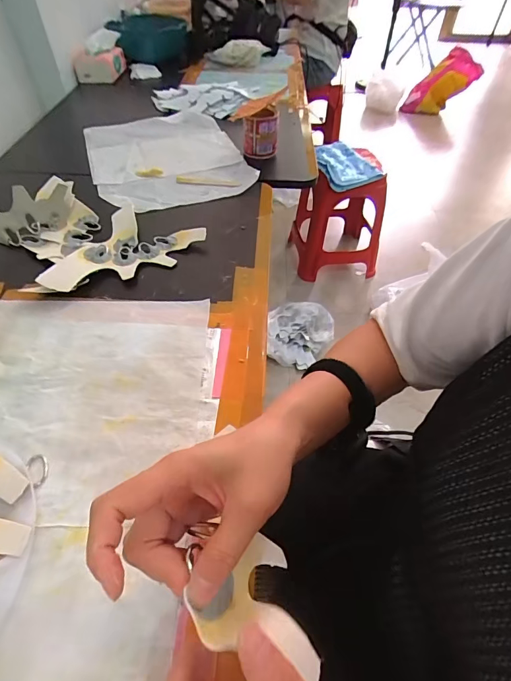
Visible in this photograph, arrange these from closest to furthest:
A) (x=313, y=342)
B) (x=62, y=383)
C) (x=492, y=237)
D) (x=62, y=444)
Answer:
(x=492, y=237), (x=62, y=444), (x=62, y=383), (x=313, y=342)

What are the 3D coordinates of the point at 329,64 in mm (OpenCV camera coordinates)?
(443, -1660, 2267)

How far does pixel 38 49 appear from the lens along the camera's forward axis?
89.5 cm

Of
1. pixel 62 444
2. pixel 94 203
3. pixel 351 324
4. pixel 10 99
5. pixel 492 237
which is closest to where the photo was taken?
pixel 492 237

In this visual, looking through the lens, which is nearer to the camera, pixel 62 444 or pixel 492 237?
pixel 492 237

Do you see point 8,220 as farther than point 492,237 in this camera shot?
Yes

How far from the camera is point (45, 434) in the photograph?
1.136 feet

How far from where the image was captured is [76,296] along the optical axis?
46.3 cm

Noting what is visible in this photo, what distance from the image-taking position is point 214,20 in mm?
1345

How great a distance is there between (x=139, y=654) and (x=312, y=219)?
1.814 meters

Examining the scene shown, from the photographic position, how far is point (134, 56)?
1227 millimetres

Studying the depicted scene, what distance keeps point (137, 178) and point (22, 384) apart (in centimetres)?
43.5

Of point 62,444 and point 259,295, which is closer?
point 62,444

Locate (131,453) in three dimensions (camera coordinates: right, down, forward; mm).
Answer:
(-111, 100, 335)

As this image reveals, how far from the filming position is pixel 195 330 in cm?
43.1

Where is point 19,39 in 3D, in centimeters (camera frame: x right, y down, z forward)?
(-54.4, -69.4, 86.8)

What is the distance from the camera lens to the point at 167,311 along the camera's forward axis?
1.480ft

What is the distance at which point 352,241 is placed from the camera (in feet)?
6.661

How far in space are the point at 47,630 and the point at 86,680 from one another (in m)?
0.042

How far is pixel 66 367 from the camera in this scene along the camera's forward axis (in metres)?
0.392

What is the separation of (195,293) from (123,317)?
91 mm

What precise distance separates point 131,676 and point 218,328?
30.2cm

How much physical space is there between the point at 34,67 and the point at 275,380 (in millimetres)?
1093
